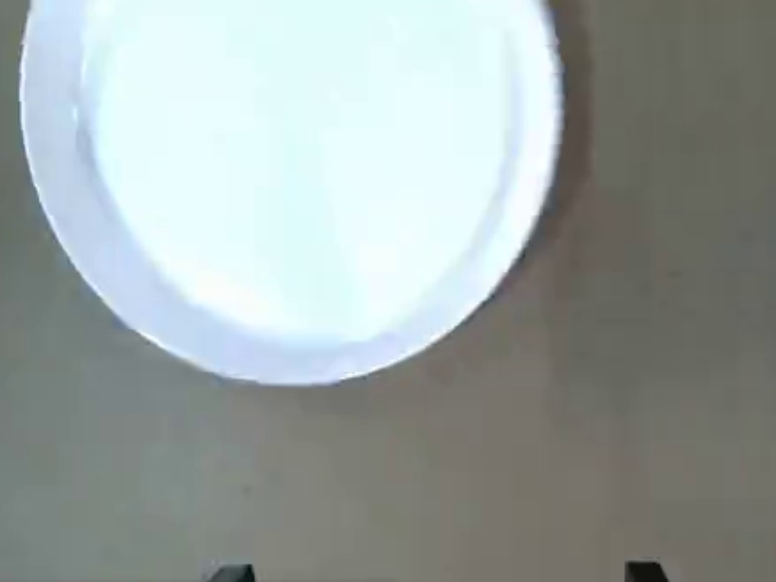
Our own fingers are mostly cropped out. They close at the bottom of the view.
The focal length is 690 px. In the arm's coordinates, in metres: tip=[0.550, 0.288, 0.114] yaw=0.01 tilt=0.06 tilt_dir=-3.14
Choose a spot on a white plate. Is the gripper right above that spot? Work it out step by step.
White plate: at (291, 105)
Spot straight below the gripper: (480, 441)
Offset right in the image ~ -0.067 m
Offset up in the image ~ 0.126 m
Image right, in the arm's axes = (cos(yaw), sin(yaw)) = (cos(0.01), sin(0.01)) = (1.000, 0.010)
Image up, in the arm's axes = (-sin(yaw), cos(yaw)) = (-0.010, 1.000)
Move = offset right * image right + offset up * image up = -0.067 * (1.000, 0.010) + 0.126 * (-0.010, 1.000) = (-0.068, 0.125) m
New position = tip + move = (0.550, 0.288) + (-0.068, 0.125) = (0.482, 0.413) m
Length of the move = sqrt((-0.068)**2 + 0.125**2) = 0.142 m
Lined up (within 0.02 m)? 0.142 >= 0.02, so no
